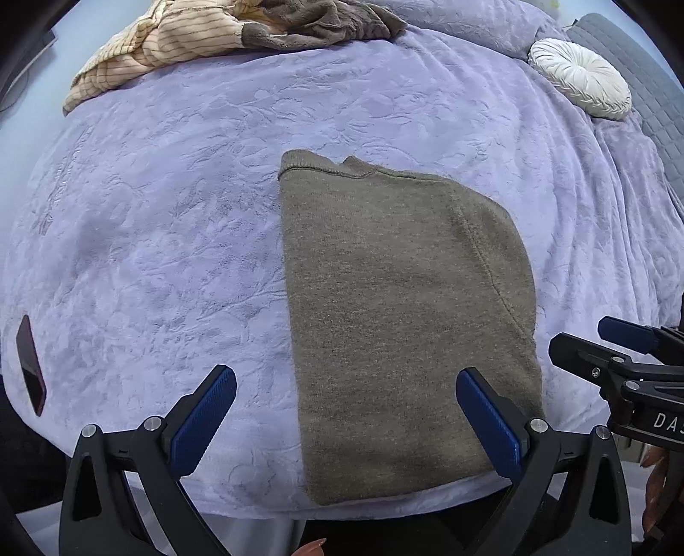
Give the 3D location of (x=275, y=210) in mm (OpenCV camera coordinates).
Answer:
(-65, -75, 238)

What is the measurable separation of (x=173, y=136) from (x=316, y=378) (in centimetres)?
34.3

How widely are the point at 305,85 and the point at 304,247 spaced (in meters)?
0.274

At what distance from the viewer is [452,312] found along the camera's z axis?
0.591 feet

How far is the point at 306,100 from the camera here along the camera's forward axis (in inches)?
10.83

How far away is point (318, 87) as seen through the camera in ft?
0.932

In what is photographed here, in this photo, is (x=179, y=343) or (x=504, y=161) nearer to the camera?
(x=179, y=343)

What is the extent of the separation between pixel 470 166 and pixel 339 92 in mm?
197

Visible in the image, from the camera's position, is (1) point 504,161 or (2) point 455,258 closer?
(2) point 455,258

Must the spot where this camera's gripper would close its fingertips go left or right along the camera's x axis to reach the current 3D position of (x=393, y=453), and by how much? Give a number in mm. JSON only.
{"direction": "right", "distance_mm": 35}

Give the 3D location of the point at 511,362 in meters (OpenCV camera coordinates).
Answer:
(0.131, 0.057, 0.170)

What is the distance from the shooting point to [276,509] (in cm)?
15.9

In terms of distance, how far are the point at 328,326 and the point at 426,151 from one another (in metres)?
0.234

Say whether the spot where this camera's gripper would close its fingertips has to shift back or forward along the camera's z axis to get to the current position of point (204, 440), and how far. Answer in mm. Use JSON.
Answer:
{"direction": "back", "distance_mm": 59}

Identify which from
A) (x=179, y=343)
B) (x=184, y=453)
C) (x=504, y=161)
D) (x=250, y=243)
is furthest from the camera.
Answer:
(x=504, y=161)

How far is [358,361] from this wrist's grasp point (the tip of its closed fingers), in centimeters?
3.6

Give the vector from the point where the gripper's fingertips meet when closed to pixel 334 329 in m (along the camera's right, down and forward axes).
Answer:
(-0.006, -0.009, 0.037)

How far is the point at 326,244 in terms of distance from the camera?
0.600 feet

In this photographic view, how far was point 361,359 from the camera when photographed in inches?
6.45

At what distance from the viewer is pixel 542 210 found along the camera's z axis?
266 millimetres

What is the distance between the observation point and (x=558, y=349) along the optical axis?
10.1 centimetres

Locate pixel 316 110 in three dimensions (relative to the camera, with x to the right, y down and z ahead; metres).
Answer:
(-0.032, -0.221, 0.271)

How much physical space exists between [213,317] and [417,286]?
0.166m

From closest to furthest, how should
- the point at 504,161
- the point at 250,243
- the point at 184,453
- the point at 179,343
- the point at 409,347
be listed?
the point at 184,453 < the point at 409,347 < the point at 179,343 < the point at 250,243 < the point at 504,161

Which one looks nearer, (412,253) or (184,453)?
(184,453)

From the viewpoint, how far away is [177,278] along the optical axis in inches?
8.26

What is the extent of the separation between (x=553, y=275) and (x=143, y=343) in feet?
1.460
